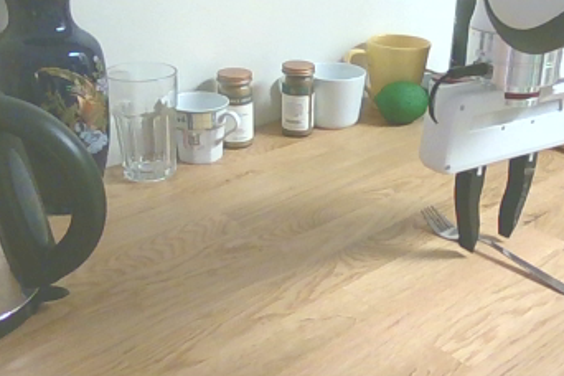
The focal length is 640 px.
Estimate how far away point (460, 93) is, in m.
0.571
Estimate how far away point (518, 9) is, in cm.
45.7
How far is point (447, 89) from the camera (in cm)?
57.7
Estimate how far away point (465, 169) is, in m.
0.620
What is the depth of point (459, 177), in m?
0.636
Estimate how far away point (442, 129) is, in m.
0.577
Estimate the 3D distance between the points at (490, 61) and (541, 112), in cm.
9.7
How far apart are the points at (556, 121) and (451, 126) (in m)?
0.157
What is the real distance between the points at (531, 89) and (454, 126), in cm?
9.2
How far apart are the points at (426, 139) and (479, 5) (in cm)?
13.3
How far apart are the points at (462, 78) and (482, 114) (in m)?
0.040
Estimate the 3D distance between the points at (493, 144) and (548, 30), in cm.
17.9
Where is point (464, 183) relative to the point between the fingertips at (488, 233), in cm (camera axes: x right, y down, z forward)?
-3.7, -5.4, -5.6
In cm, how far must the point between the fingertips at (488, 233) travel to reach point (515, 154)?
8.9
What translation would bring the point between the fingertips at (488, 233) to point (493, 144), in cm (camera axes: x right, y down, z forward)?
-1.2, -9.2, -7.1
